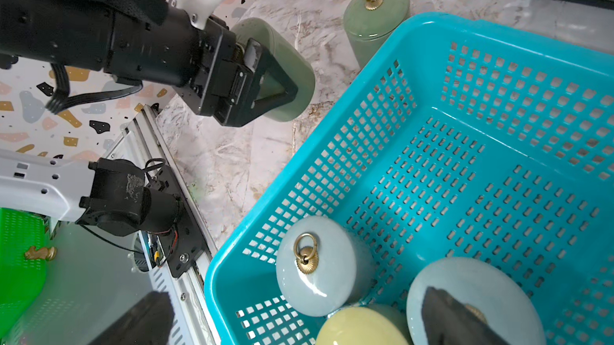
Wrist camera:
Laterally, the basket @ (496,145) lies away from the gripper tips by 8.3in to the right.
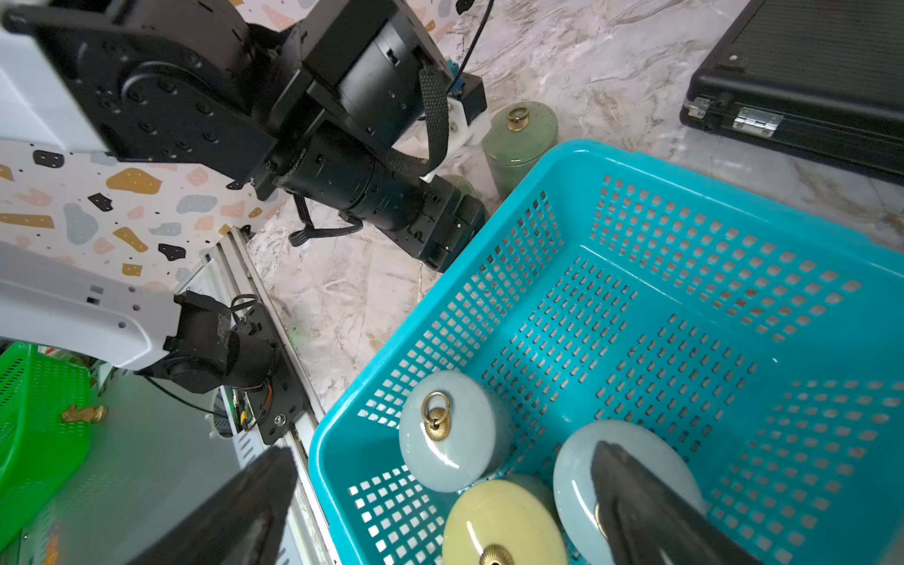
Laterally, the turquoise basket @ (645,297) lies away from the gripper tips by 7.5in to the right.
